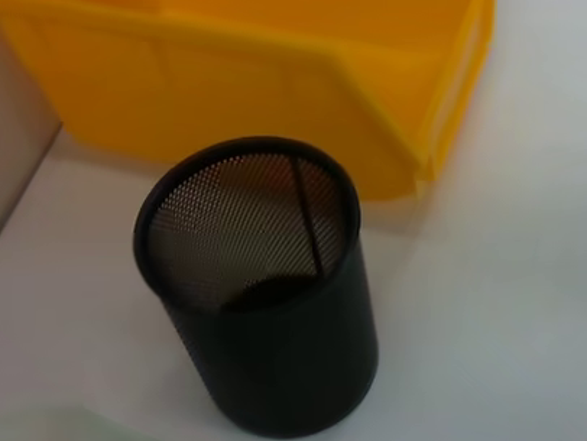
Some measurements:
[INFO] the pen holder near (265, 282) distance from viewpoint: 16.1 inches
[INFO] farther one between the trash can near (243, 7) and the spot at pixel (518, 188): the trash can near (243, 7)
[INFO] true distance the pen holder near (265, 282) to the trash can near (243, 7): 7.5 inches
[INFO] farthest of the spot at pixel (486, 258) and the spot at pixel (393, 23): the spot at pixel (393, 23)
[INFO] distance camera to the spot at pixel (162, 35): 14.7 inches
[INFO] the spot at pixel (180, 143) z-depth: 17.8 inches
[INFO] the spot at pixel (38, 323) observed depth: 17.1 inches
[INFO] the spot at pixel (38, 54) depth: 16.9 inches
